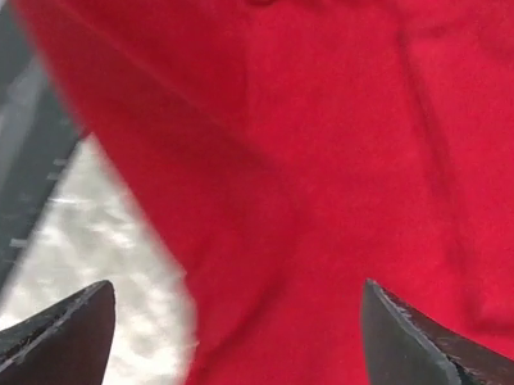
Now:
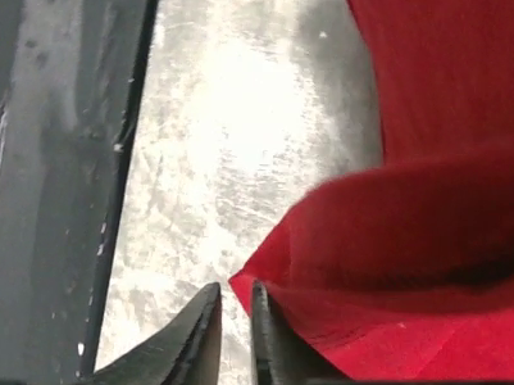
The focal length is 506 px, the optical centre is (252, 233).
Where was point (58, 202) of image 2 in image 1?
[35, 139]
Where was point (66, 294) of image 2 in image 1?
[19, 202]
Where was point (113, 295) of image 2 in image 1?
[51, 209]
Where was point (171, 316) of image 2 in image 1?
on the gripper
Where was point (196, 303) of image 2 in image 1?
on the gripper
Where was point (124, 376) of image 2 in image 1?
on the gripper
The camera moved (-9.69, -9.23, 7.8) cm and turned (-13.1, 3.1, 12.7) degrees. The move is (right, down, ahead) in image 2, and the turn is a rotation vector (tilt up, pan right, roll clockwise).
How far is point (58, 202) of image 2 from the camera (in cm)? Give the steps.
In image 1: (35, 139)
Lens distortion: small
Corrected for the turn = (35, 139) rotated by (13.1, -3.1, -12.7) degrees = (-43, 68)
Parallax in y = 68 - 202 = -134 px
Pixels from centre = 68 - 233 = -165 px
Depth = (focal length * move down - pixels from centre * move ahead) / parallax = (506 * (-9.23) - (-165) * 7.8) / (-134) = (-4670.38 - (-1287)) / (-134) = -3383.38 / (-134) = 25.2 cm
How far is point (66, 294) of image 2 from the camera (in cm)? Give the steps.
In image 1: (19, 202)
Lens distortion: small
Corrected for the turn = (19, 202) rotated by (13.1, -3.1, -12.7) degrees = (-37, 140)
Parallax in y = 140 - 294 = -154 px
Pixels from centre = 140 - 233 = -93 px
Depth = (focal length * move down - pixels from centre * move ahead) / parallax = (506 * (-9.23) - (-93) * 7.8) / (-154) = (-4670.38 - (-725.4)) / (-154) = -3944.98 / (-154) = 25.6 cm
